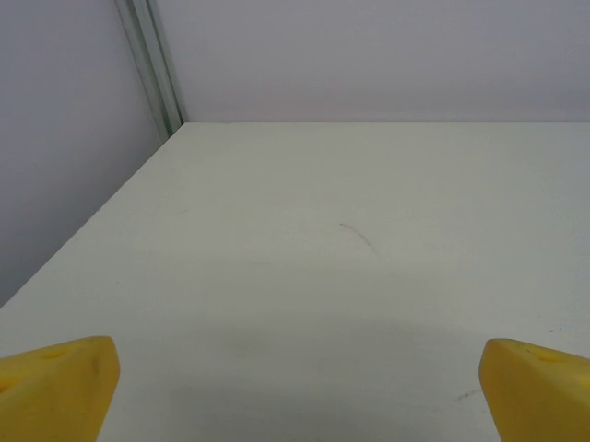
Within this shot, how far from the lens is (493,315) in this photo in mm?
203

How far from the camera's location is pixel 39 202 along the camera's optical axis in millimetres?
342

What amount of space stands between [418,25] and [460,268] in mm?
276

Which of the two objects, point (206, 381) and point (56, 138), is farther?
point (56, 138)

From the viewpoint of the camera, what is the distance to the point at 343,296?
0.224 m

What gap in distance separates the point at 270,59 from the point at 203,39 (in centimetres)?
8.1

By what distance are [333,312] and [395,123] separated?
0.270 metres

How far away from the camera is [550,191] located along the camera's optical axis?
0.942 feet

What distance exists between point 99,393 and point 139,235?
22.1 centimetres

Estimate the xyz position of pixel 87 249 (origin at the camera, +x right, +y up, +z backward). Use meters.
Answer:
(-0.162, -0.022, -0.284)

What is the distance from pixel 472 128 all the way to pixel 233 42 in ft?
0.919

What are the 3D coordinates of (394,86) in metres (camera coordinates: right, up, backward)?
(0.118, 0.156, -0.416)

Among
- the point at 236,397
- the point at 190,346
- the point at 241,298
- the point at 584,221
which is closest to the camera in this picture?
the point at 236,397

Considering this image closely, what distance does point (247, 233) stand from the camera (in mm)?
281

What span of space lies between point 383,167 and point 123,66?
325 mm

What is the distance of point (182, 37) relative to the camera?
0.414 metres

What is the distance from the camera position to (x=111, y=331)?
0.716 feet

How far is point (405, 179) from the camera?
321 millimetres

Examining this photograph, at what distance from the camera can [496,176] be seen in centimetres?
31.0

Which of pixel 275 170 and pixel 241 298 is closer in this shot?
pixel 241 298

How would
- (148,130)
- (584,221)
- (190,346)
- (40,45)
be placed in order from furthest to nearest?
(148,130)
(40,45)
(584,221)
(190,346)

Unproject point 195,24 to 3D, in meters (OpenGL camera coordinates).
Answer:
(-0.108, 0.222, -0.405)

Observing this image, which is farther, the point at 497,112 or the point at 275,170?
the point at 497,112
